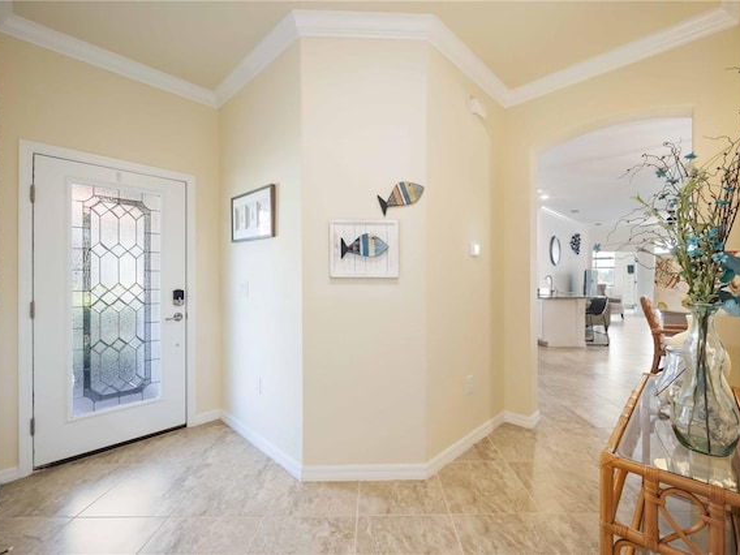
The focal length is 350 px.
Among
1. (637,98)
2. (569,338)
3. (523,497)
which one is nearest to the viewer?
(523,497)

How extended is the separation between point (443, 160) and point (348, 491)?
219 cm

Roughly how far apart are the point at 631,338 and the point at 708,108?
6610 millimetres

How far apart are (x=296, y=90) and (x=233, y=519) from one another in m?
2.53

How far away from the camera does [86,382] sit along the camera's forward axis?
2.57 m

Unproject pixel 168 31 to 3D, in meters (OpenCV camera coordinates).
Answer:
(-1.31, -1.61, 2.32)

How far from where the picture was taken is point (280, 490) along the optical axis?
83.9 inches

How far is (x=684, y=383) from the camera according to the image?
1.22m

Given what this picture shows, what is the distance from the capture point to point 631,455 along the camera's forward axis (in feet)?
3.88

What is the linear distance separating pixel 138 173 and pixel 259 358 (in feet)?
5.64

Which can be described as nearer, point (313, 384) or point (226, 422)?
point (313, 384)

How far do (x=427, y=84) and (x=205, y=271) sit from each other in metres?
2.33

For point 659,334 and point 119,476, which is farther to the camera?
point 659,334

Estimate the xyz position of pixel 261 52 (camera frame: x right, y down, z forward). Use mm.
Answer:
(-757, -1574, 2465)

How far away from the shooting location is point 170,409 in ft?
9.54

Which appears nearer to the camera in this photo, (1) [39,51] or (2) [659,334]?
(1) [39,51]

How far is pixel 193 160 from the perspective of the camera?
3.04 metres

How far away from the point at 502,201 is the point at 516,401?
175 cm

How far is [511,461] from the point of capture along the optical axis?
7.92 ft

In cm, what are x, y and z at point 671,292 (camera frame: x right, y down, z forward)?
(372, 18, 419)

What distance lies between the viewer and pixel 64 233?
2.46m

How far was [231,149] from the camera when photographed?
9.86 feet

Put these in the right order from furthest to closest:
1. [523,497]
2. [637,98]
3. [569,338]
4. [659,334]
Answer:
[569,338] > [659,334] > [637,98] > [523,497]
